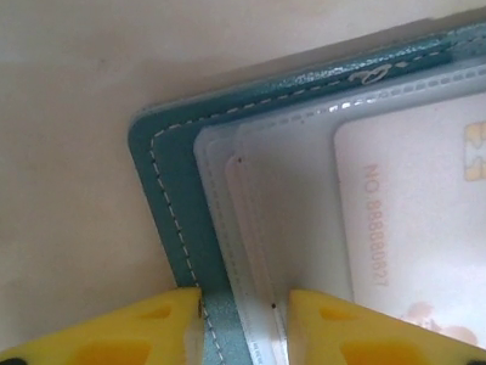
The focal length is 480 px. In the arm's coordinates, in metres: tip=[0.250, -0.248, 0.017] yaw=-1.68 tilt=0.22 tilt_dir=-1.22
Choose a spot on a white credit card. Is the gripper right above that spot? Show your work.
White credit card: at (445, 207)
Spot straight below the gripper: (245, 307)
Offset right in the picture: about 0.037 m
Offset up in the picture: about 0.021 m
Picture right, in the arm's axes = (cos(yaw), sin(yaw)) = (cos(-1.68), sin(-1.68)) = (-0.109, -0.994)
Picture up, in the arm's axes = (-sin(yaw), cos(yaw)) = (0.994, -0.109)
Move = offset right * picture right + offset up * picture up = 0.037 * (-0.109, -0.994) + 0.021 * (0.994, -0.109) = (0.017, -0.039) m
Goal = tip + move = (0.250, -0.248) + (0.017, -0.039) = (0.267, -0.287) m
Distance to move = sqrt(0.017^2 + (-0.039)^2) = 0.043 m
Lined up (within 0.02 m)? 0.043 >= 0.02, so no
